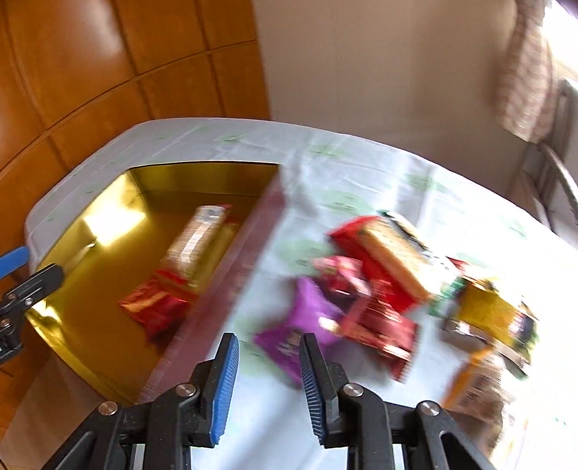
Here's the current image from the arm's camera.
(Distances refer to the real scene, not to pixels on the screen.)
A straight line from pixel (139, 168) to pixel (238, 80) would be 1.062 m long.
A straight line from pixel (233, 199) to pixel (365, 125) would be 1.160 m long.
A straight line from pixel (276, 310) to pixel (445, 157) would be 1.259 m long.
Between pixel (276, 310) and pixel (233, 199), the lens is nearest to pixel (276, 310).
Looking through the camera, pixel (365, 125) is about 1.244 m away.
The range from the camera to pixel (445, 157) is 1.083 m.
Comparing pixel (184, 287) and pixel (139, 168), the more distant object is pixel (139, 168).
In this image, the depth of pixel (238, 80) is roughly 1.156 m.
